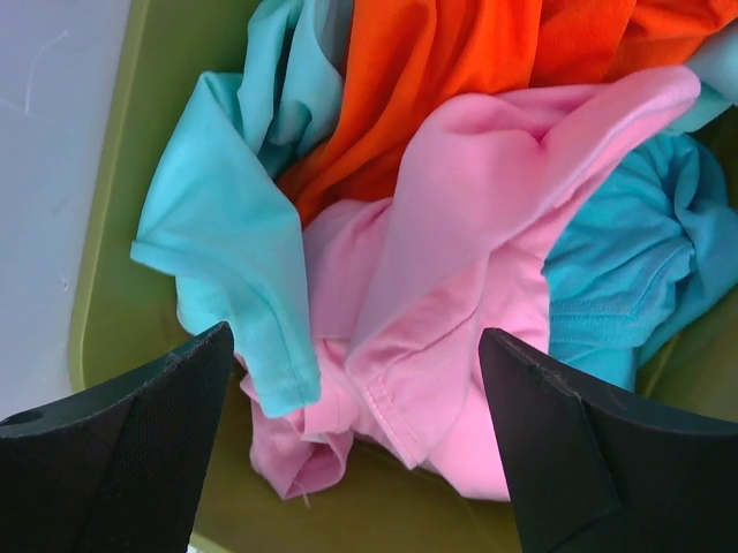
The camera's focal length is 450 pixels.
In the photo, the orange t-shirt at x=419, y=52 is found to the right of the gripper.
The along-axis distance from the fingertips to the pink cloth at x=419, y=270 works out to 28 millimeters.
The TCP must translate sideways to align with the pink cloth at x=419, y=270, by 22 millimeters to the right.
Depth-wise, along the approach, the orange t-shirt at x=419, y=52 lies in front of the fingers by 97 millimeters.
